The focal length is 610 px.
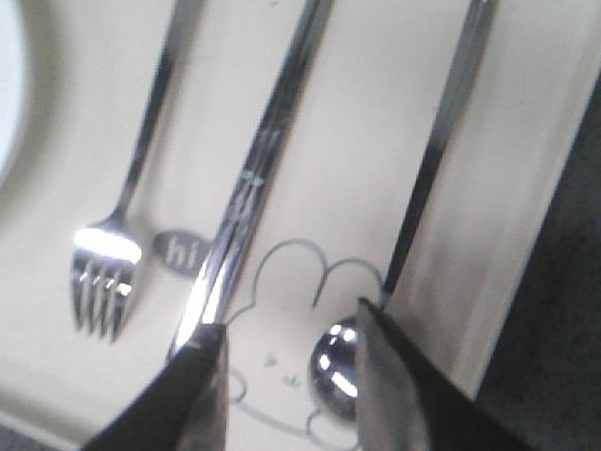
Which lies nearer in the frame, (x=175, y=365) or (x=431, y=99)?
(x=175, y=365)

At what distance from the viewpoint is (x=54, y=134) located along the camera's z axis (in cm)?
23.9

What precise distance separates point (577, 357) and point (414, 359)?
0.504ft

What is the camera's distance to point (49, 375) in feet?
0.800

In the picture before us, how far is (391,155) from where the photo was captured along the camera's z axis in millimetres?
228

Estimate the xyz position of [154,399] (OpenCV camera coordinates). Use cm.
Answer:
(-2.0, 2.4, 8.6)

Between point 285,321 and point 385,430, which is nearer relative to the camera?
point 385,430

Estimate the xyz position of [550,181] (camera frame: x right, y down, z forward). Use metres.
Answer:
(0.088, -0.016, 0.220)

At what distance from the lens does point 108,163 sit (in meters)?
0.238

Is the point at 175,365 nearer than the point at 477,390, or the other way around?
the point at 175,365

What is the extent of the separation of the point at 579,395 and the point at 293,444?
0.341ft

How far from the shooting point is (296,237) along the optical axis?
0.764 feet

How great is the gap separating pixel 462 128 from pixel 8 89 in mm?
173

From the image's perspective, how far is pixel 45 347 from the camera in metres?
0.244

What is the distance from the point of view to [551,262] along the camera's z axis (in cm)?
22.5

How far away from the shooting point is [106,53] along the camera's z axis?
23.7 cm

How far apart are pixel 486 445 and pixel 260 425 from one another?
17.3 centimetres

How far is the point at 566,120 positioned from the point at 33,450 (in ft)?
0.776

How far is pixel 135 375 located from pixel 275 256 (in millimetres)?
72

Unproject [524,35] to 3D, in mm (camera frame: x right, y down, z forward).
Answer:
(80, -68, 222)

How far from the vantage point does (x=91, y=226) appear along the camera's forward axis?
227 millimetres
